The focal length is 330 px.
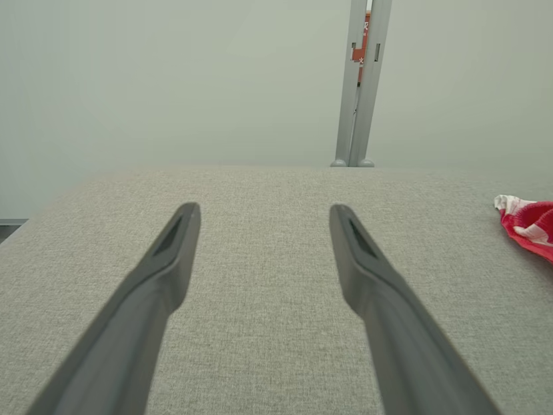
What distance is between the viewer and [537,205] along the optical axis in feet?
0.974

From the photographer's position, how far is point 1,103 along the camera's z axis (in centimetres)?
68.9

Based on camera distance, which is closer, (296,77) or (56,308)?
(56,308)

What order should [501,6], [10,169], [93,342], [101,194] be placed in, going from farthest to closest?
[10,169] → [501,6] → [101,194] → [93,342]

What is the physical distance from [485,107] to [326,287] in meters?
0.699

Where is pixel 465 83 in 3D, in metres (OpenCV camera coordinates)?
(0.406, -0.268, 0.709)

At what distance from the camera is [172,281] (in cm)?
7.9

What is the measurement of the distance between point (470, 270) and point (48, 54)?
833mm

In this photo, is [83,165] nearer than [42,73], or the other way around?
[42,73]

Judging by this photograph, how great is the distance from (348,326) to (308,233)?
0.106 meters

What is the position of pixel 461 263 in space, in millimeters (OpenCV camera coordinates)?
(158, 48, 289)

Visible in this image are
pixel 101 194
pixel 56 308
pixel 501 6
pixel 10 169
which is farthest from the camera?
pixel 10 169

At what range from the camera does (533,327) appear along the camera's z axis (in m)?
0.236

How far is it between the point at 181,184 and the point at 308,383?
292 mm

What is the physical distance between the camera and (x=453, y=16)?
640 mm

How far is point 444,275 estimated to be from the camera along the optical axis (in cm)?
27.5

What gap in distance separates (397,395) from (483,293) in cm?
24.1

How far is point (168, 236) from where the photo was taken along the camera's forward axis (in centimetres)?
9.0

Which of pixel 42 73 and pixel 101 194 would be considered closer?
pixel 101 194

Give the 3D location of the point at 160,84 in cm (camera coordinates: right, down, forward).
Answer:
(-25.4, -27.1, 69.1)

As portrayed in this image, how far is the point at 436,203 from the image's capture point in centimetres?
37.4

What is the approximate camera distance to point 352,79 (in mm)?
705

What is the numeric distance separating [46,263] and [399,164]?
750 millimetres
